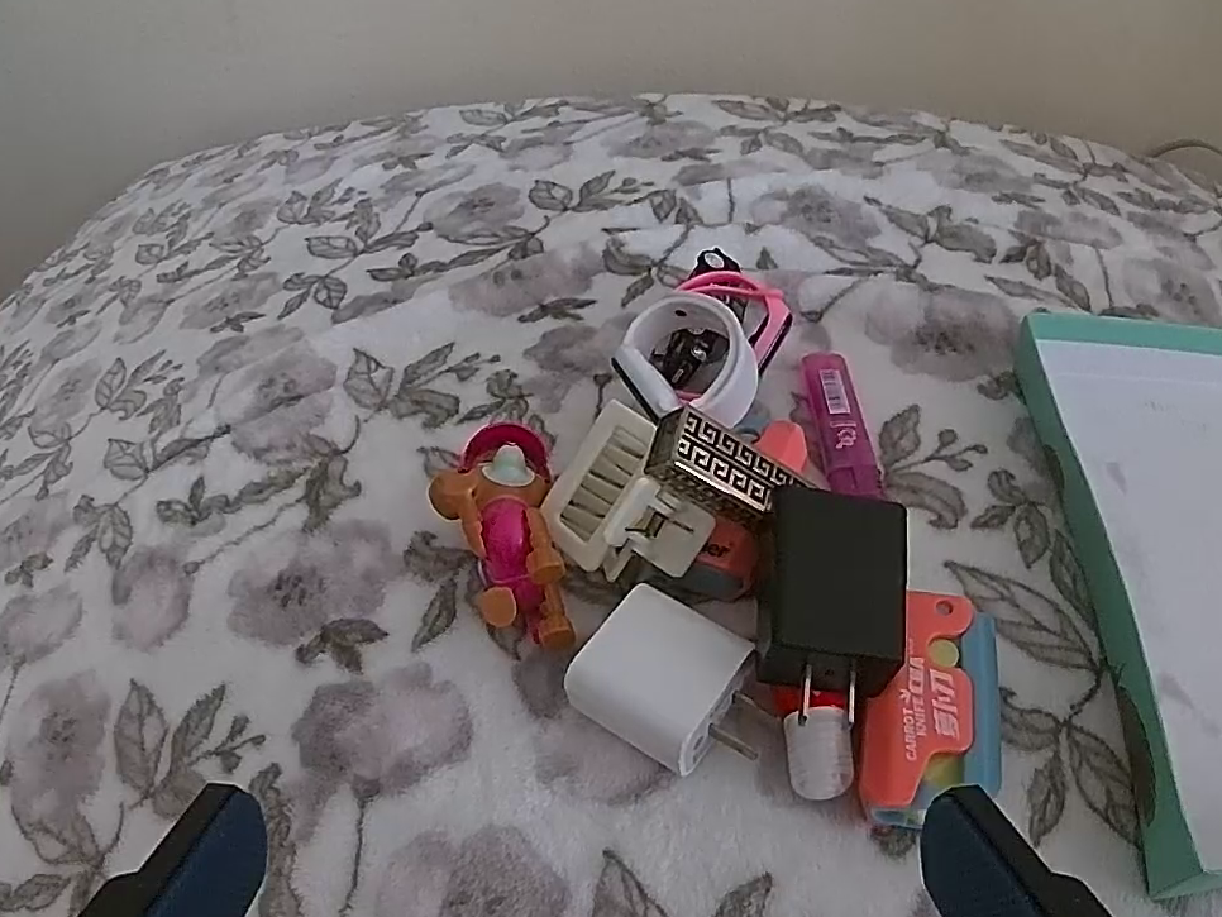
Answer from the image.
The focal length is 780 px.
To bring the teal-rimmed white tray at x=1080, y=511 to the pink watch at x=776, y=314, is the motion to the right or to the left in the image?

left

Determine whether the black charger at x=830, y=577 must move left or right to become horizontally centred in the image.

left

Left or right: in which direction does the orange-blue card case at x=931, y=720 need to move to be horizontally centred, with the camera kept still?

left

